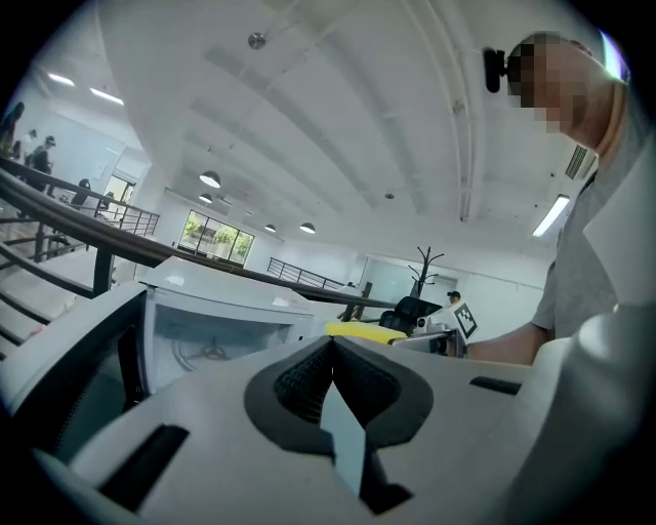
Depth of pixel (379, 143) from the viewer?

7.7 feet

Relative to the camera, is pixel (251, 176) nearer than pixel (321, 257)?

yes

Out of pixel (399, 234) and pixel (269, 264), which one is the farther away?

pixel (269, 264)

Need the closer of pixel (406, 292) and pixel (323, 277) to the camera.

pixel (406, 292)

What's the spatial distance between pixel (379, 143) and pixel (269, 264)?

17.4 feet

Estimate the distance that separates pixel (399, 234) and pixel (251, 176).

15.4 feet

